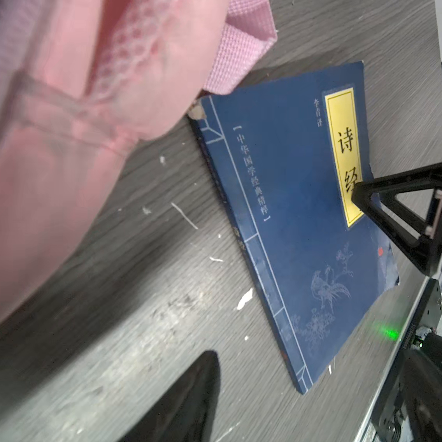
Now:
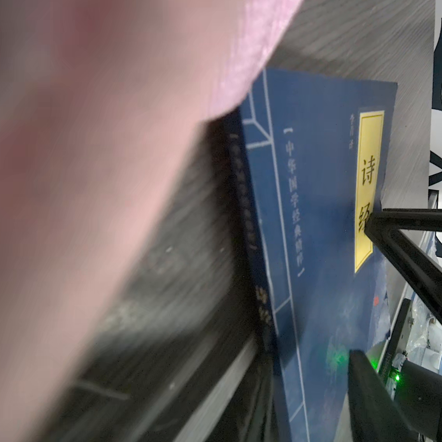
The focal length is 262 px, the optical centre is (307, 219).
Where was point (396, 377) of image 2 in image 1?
[420, 344]
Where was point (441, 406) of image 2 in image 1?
out of view
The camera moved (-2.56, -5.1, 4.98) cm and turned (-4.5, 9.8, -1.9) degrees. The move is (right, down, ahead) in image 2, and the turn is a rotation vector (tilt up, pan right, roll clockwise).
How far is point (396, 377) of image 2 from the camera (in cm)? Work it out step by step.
Same point in image 1: (420, 344)
Lens distortion: small, but non-square pixels can throw off triangulation
Estimated depth ≈ 29.6 cm
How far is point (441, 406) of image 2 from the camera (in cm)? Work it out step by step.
Same point in image 1: out of view, so can't triangulate
Estimated depth ≈ 26.8 cm
